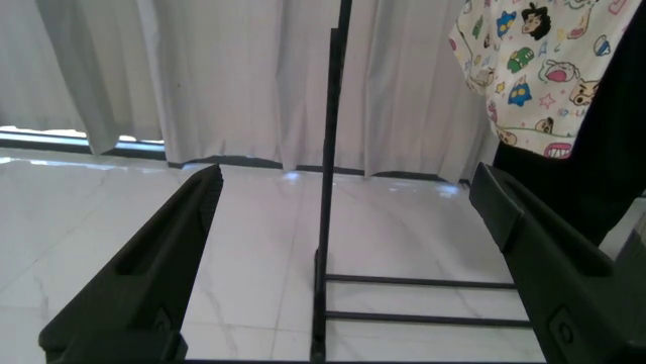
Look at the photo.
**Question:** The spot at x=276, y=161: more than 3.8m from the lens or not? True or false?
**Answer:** false

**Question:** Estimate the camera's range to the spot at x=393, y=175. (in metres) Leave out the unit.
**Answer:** 1.670

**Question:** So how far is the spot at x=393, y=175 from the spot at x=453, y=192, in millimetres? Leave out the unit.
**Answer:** 300

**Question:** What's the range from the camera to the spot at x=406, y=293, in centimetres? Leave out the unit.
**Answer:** 104.2

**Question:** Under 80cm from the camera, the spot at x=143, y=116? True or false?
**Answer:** false

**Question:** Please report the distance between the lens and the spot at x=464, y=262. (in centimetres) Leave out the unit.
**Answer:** 119.6

